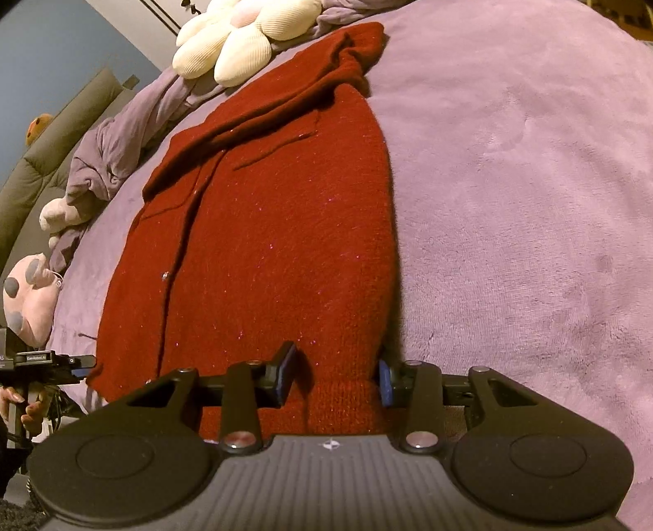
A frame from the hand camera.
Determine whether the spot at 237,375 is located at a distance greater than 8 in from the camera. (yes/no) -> no
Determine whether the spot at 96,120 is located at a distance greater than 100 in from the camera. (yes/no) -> no
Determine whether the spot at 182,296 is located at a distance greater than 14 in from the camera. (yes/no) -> no
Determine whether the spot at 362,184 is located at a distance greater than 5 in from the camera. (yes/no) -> yes
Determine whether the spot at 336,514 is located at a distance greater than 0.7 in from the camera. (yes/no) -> yes
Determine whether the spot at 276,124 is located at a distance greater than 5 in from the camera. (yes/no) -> yes
